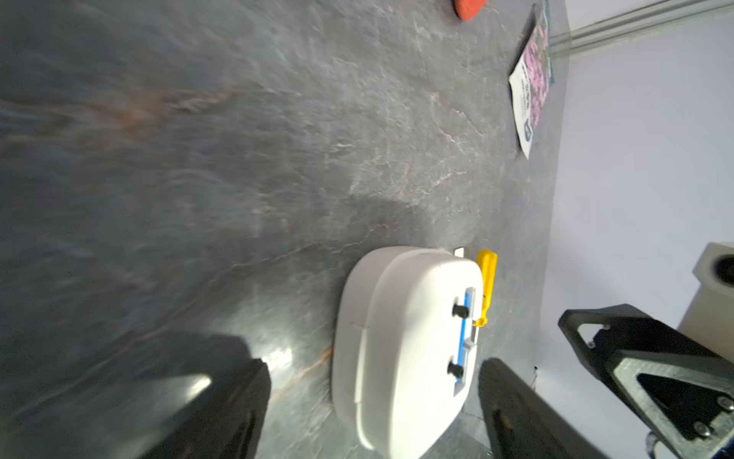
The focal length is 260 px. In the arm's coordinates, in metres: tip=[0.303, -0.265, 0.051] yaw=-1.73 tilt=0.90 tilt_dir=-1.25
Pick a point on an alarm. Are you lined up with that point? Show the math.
Alarm: pixel (405, 337)
Where the gripper would land if lowered straight down: (313, 339)
Gap right in the picture ≈ 0.017 m
Gap up in the picture ≈ 0.008 m
Picture right, in the arm's axes = (cos(yaw), sin(yaw)) = (cos(-1.73), sin(-1.73)) = (-0.159, -0.987)
Picture up, in the arm's axes = (-sin(yaw), cos(yaw)) = (0.987, -0.159)
Move = gap right × picture right + gap up × picture up = 0.017 × (-0.159, -0.987) + 0.008 × (0.987, -0.159) = (0.005, -0.018) m
New position = tip + move = (0.303, -0.265) + (0.005, -0.018) = (0.308, -0.283) m
Distance to move = √(0.005² + (-0.018)²) = 0.019 m
Lined up (within 0.02 m)? 0.019 < 0.02, so yes
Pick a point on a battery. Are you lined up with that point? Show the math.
Battery: pixel (461, 337)
Where the gripper would land if lowered straight down: (313, 339)
Gap right in the picture ≈ 0.070 m
Gap up in the picture ≈ -0.012 m
Picture right, in the arm's axes = (cos(yaw), sin(yaw)) = (cos(-1.73), sin(-1.73)) = (-0.159, -0.987)
Picture up, in the arm's axes = (-sin(yaw), cos(yaw)) = (0.987, -0.159)
Move = gap right × picture right + gap up × picture up = 0.070 × (-0.159, -0.987) + (-0.012) × (0.987, -0.159) = (-0.023, -0.067) m
New position = tip + move = (0.303, -0.265) + (-0.023, -0.067) = (0.280, -0.332) m
Distance to move = √((-0.023)² + (-0.067)²) = 0.071 m
Lined up (within 0.02 m)? 0.071 ≥ 0.02, so no
